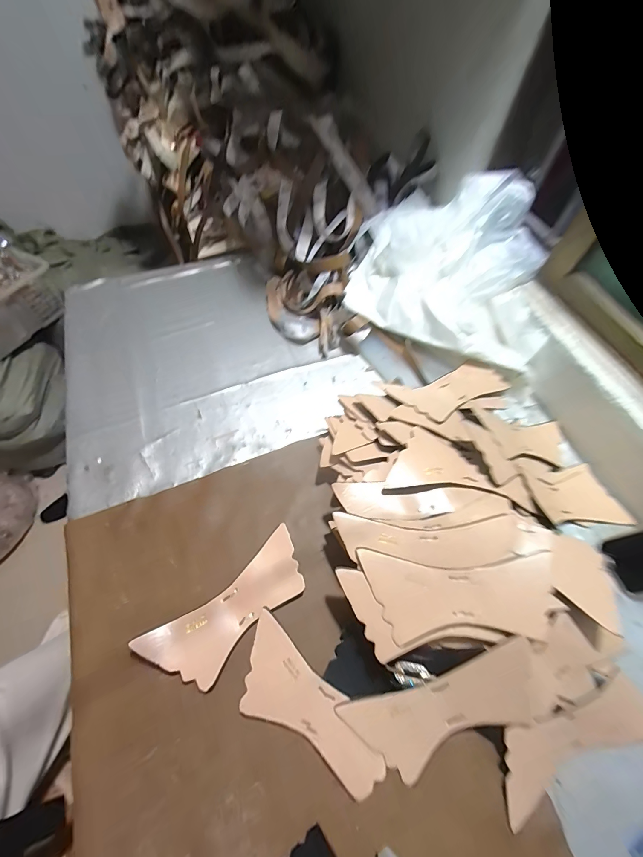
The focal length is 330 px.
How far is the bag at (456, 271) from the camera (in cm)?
61.3
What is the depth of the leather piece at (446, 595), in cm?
38.2
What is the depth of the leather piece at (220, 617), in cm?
42.8
